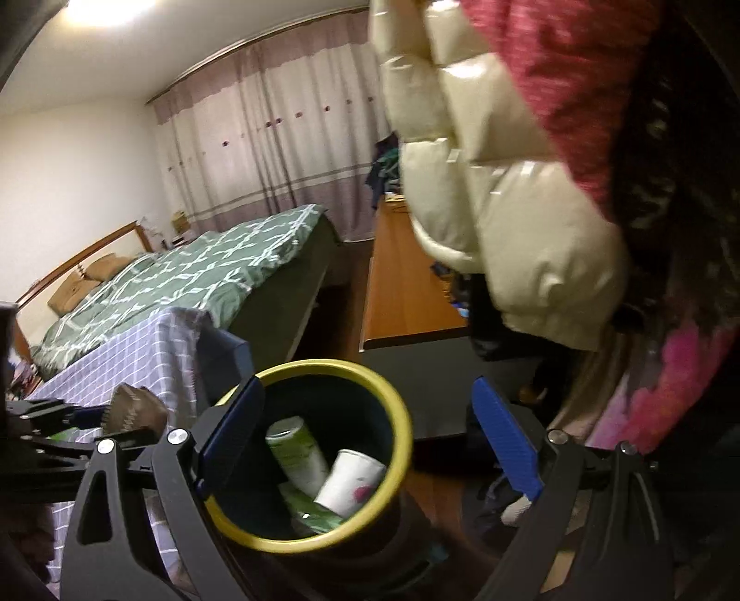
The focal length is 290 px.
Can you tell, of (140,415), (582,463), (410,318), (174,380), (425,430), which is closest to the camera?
(582,463)

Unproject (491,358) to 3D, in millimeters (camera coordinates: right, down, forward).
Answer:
(165, 73, 348)

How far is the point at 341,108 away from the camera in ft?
7.67

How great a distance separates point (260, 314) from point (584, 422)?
3.477 feet

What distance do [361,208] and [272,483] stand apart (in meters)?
2.75

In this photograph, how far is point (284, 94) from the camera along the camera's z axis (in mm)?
2249

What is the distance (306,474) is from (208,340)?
314 mm

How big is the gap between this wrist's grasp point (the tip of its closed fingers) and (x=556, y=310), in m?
0.13

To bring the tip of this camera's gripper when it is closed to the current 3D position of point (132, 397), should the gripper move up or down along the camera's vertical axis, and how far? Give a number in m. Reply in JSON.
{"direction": "down", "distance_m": 0.035}

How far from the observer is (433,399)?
25.39 inches

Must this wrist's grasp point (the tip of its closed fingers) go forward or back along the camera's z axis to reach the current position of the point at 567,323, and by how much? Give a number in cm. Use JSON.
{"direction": "forward", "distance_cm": 3.0}

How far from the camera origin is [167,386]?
27.2 cm

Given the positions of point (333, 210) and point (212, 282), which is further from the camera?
point (333, 210)

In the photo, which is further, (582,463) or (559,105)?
(559,105)

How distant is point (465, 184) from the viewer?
0.21 meters

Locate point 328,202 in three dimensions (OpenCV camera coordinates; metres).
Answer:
(-0.404, -1.041, 2.797)

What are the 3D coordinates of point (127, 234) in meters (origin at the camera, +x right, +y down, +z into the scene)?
(-2.572, -0.739, 2.177)

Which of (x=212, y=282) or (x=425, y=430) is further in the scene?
(x=212, y=282)

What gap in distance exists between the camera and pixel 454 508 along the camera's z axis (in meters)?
0.68

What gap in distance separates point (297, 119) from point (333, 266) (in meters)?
1.61

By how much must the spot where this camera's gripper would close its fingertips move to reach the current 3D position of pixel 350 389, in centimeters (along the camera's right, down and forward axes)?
(-2.2, 6.9, 20.5)

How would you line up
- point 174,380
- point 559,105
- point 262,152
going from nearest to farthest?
point 559,105 → point 174,380 → point 262,152

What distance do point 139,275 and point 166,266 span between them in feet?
1.25

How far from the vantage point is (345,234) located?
2.94 m

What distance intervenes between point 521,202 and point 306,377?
1.009 feet

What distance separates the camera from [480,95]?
0.473 feet

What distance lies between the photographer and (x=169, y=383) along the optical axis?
0.28 meters
